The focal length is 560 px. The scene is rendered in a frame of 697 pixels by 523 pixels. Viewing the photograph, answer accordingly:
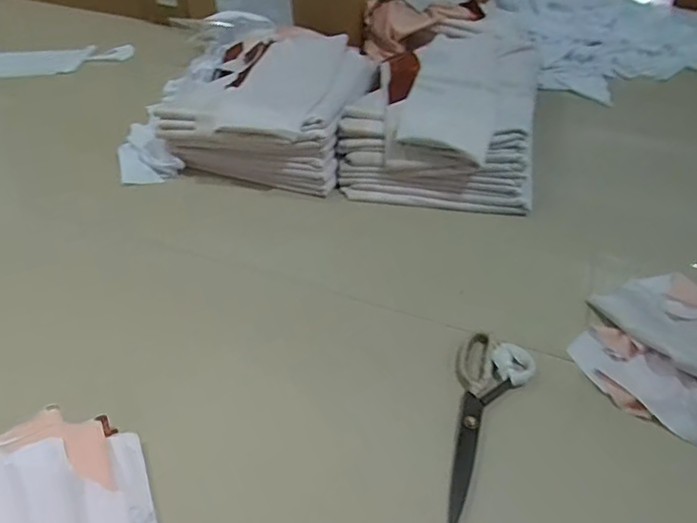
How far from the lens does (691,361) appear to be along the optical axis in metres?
0.614

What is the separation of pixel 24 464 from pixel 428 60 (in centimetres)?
82.0

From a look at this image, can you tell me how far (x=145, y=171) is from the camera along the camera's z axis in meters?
0.932

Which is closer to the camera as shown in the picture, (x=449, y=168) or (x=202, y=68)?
(x=449, y=168)

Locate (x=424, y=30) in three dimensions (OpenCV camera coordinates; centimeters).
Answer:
(15.0, -45.9, 110.7)

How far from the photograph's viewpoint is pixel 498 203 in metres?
0.869

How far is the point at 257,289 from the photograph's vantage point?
2.740 feet

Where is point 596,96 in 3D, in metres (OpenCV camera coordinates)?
(0.505, -0.336, 1.148)

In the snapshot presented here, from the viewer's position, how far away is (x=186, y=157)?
922 millimetres

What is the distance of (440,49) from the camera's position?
0.960 m

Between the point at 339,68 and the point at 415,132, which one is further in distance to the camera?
the point at 339,68

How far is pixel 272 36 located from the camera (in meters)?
1.085

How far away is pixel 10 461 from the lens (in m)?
0.445

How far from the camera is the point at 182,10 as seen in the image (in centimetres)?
132.4

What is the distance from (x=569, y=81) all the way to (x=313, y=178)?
654mm

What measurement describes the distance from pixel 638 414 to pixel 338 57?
0.724m

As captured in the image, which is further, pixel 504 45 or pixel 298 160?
pixel 504 45

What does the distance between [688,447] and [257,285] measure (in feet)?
1.906

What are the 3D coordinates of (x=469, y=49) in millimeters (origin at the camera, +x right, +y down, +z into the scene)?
(203, -359, 945)

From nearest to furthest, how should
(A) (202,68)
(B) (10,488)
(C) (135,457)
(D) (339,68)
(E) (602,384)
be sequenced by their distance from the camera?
(B) (10,488)
(C) (135,457)
(E) (602,384)
(D) (339,68)
(A) (202,68)

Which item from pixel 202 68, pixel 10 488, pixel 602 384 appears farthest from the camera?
pixel 202 68

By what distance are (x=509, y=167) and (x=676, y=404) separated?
382mm

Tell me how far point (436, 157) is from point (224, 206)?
0.351 m
